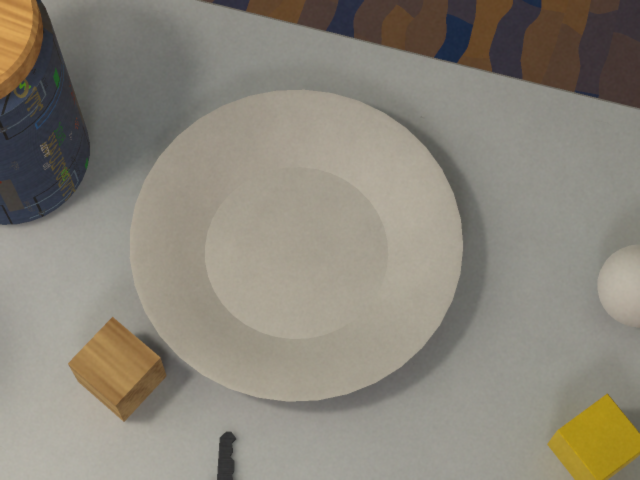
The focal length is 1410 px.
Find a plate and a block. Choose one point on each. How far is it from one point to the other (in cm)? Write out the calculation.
Plate: at (296, 245), depth: about 69.8 cm
Block: at (118, 369), depth: about 64.5 cm
Offset across the image: about 9.9 cm
Depth offset = 69.8 - 64.5 = 5.3 cm
Straight-line distance = sqrt(offset across the image^2 + depth offset^2) = sqrt(9.9^2 + 5.3^2) = 11.2 cm
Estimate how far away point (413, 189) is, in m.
0.699
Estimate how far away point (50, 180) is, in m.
0.672
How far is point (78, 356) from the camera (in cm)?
64.7
